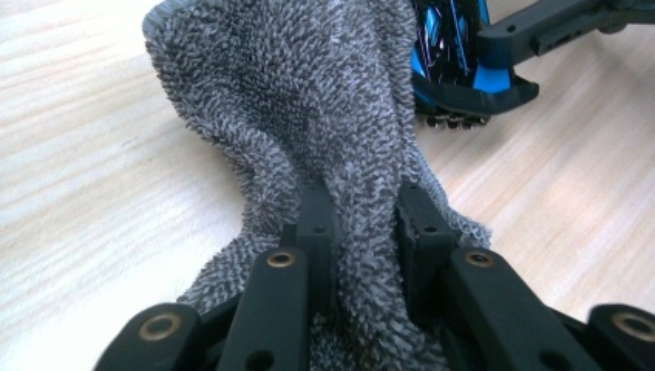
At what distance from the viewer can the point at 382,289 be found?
0.072 meters

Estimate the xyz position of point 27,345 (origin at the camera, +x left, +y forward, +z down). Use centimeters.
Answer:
(8.9, 9.8, 4.7)

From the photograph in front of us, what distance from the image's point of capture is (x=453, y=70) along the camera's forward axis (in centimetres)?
14.0

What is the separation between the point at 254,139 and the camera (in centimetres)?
9.3

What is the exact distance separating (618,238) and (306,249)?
0.555 ft

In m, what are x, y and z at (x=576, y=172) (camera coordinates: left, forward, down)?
(-0.128, 0.170, -0.007)

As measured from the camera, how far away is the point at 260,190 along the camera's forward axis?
0.096 meters

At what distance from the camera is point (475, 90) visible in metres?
0.131

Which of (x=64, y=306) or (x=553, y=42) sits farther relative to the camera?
(x=553, y=42)

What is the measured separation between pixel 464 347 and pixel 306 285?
31mm

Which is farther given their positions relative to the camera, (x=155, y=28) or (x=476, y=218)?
(x=476, y=218)

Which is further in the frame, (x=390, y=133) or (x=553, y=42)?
(x=553, y=42)

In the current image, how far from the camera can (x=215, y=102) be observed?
0.092 metres

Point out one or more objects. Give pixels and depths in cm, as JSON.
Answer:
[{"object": "grey terry cloth", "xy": [309, 99], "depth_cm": 8.6}]

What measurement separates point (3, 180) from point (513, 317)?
15.5 centimetres

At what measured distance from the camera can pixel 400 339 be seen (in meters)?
0.067

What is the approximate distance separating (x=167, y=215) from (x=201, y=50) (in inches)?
2.46

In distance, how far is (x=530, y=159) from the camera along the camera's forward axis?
167mm
